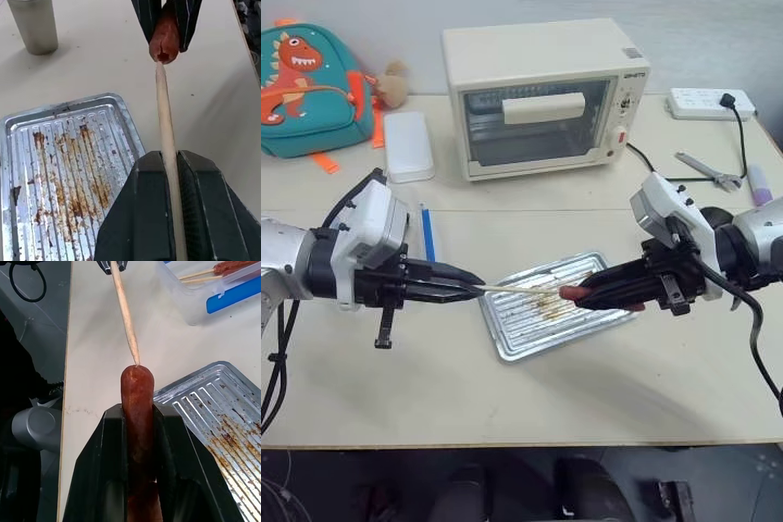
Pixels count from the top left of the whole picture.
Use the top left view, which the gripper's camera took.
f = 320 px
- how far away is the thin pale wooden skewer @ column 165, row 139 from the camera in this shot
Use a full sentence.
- In camera coordinates, the thin pale wooden skewer @ column 165, row 139 has a depth of 10.2cm.
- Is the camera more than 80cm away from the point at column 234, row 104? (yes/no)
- No
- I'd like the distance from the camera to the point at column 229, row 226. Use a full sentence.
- Relative to the camera, the point at column 229, row 226 sits at a depth of 6.3cm.
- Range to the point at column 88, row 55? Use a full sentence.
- The camera sees the point at column 88, row 55 at a depth of 45.9cm.
